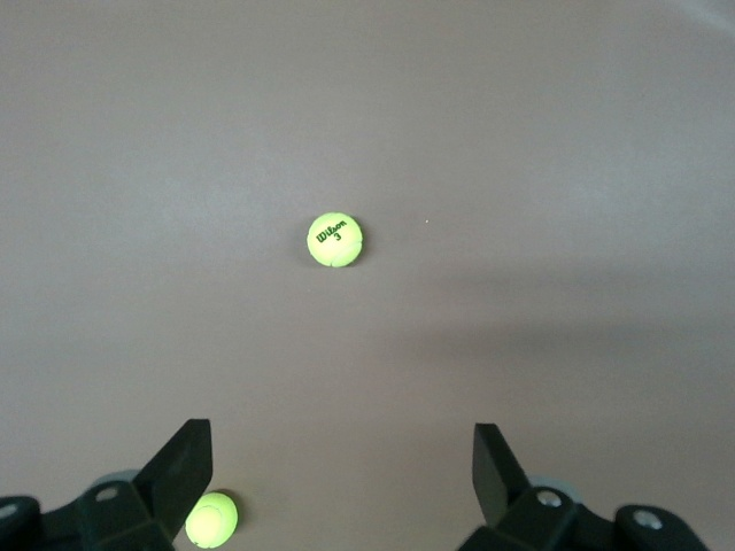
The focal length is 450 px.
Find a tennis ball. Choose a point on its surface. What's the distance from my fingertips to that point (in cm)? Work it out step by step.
Where the fingertips would meet: pixel (343, 448), depth ≈ 16.4 cm
Tennis ball: pixel (335, 235), depth ≈ 53.6 cm
Forward = object depth − fingertip depth = 53.6 − 16.4 = 37.2 cm
Right of the fingertips ≈ -3.2 cm
Down from the fingertips ≈ -11.6 cm
Straight-line distance = √(forward² + right² + down²) = √(37.2² + (-3.2)² + (-11.6)²) = 39.1 cm
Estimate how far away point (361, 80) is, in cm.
57.6
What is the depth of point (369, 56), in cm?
57.3
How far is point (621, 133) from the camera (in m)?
0.579
